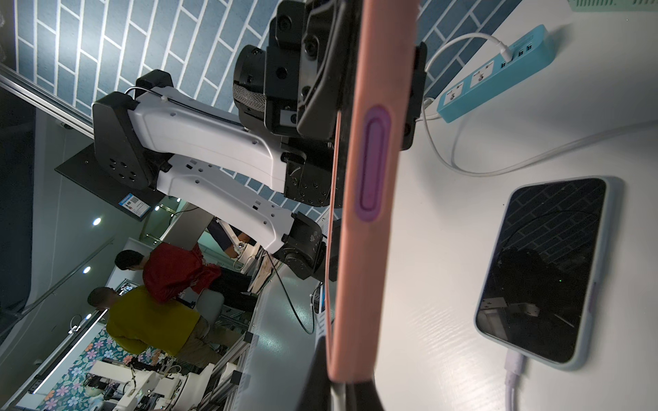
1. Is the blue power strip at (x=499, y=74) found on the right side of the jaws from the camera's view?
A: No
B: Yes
B
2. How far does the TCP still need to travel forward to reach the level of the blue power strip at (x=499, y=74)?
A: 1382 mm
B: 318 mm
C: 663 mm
B
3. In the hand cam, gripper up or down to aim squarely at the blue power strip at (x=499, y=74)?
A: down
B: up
B
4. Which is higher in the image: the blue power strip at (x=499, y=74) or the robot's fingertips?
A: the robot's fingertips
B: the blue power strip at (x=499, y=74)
B
